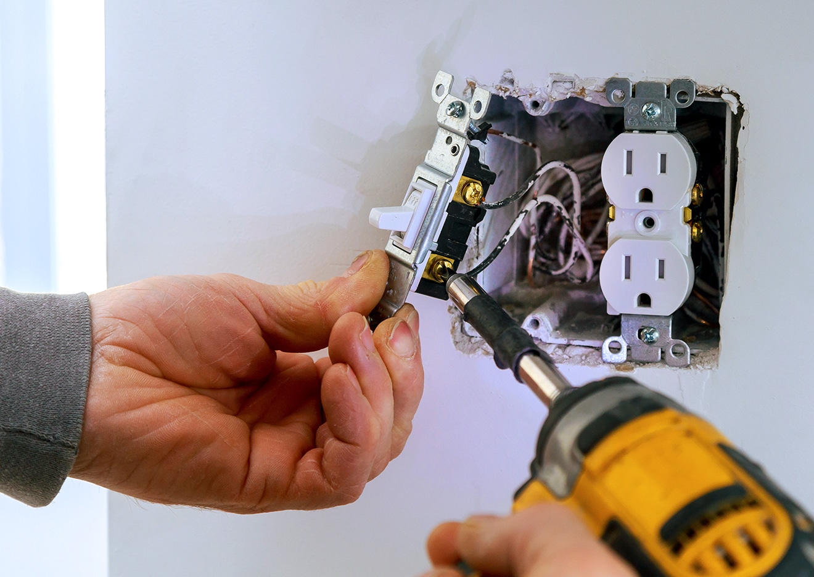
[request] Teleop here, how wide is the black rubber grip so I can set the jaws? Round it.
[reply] About 1 cm.
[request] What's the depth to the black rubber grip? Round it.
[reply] About 27 cm.
